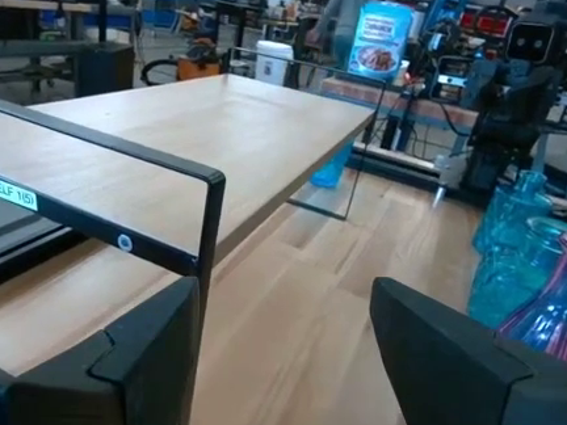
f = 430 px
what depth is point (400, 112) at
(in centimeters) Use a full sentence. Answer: Point (400, 112) is at a depth of 171.4 cm.
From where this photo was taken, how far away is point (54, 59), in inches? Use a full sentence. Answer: Relative to the camera, point (54, 59) sits at a depth of 150.0 in.
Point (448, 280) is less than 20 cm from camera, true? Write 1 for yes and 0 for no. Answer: 0
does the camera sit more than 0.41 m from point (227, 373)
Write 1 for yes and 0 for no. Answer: 0
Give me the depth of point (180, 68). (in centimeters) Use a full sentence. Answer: Point (180, 68) sits 449.8 cm from the camera.
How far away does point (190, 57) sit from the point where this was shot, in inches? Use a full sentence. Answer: The distance from the camera to point (190, 57) is 186.0 in.
